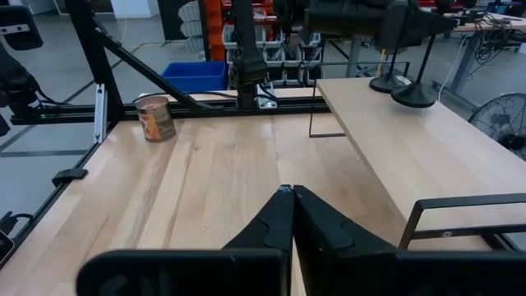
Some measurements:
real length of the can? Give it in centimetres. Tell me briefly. The physical length of the can comes to roughly 10.9 centimeters.
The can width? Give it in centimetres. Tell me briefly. Measured across, the can comes to 6.8 centimeters.
